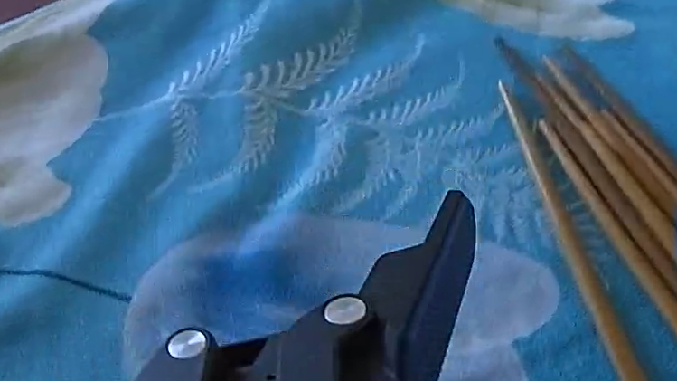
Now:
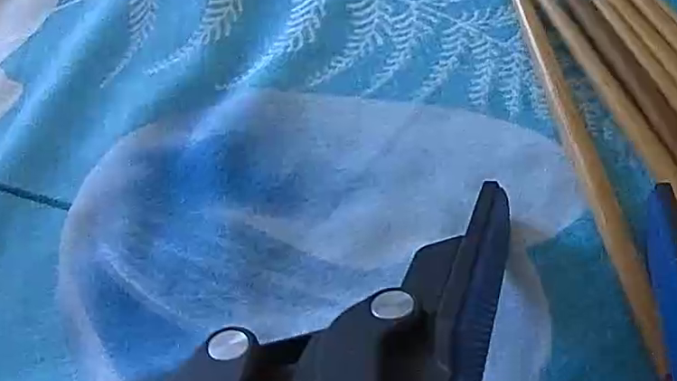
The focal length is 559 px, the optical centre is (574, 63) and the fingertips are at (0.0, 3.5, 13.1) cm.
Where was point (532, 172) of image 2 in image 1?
[515, 284]
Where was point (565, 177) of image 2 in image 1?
[540, 287]
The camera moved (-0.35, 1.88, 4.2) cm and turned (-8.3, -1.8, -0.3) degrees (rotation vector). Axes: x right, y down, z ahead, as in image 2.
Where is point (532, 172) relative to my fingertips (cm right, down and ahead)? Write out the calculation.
Match in image 1: (515, 284)
Lens distortion: too large to triangulate
Depth by eye ≈ 13.5 cm
Right of the camera = (x − centre x) × depth / focal length = (532 − 574) × 13.5 / 559 = -1.0 cm
Down from the camera = (y − centre y) × depth / focal length = (172 − 63) × 13.5 / 559 = 2.6 cm
From the fingertips = (right, down, depth) − fingertips = (-1.0, 2.6, 13.5) − (0.0, 3.5, 13.1) = (-1.0, -0.9, 0.4) cm
If I closed now, would that point be between the fingertips? maybe
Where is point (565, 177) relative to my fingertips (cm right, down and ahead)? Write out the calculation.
Match in image 1: (540, 287)
Lens distortion: too large to triangulate
Depth by eye ≈ 13.6 cm
Right of the camera = (x − centre x) × depth / focal length = (565 − 574) × 13.6 / 559 = -0.2 cm
Down from the camera = (y − centre y) × depth / focal length = (177 − 63) × 13.6 / 559 = 2.8 cm
From the fingertips = (right, down, depth) − fingertips = (-0.2, 2.8, 13.6) − (0.0, 3.5, 13.1) = (-0.2, -0.7, 0.5) cm
If I closed now, would that point be between the fingertips? maybe
